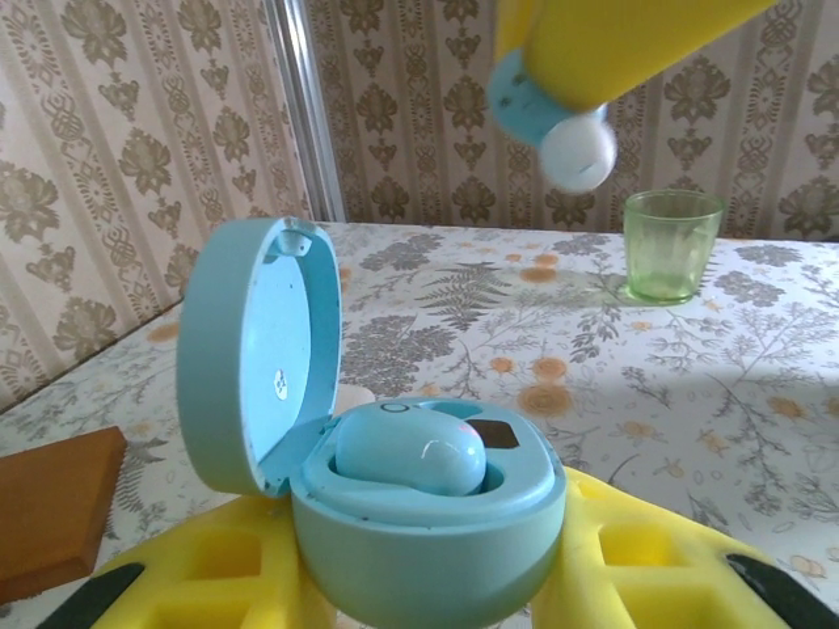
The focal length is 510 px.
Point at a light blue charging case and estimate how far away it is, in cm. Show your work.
Location: (407, 557)
Edge pixels: (188, 287), (526, 601)
Apparent size = sqrt((526 - 188)^2 + (601 - 287)^2) = 461 px
Physical size ≈ 5.6 cm
Depth = focal length * physical size / apparent size = 510 * 5.6 / 461 = 6.2 cm
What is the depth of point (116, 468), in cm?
36.2
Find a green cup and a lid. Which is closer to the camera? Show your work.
Green cup: at (671, 226), depth ≈ 43.5 cm
Lid: at (257, 374), depth ≈ 7.8 cm
Comparison: 7.8 < 43.5
Closer: lid
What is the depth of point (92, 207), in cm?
52.2
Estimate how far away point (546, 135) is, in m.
0.089
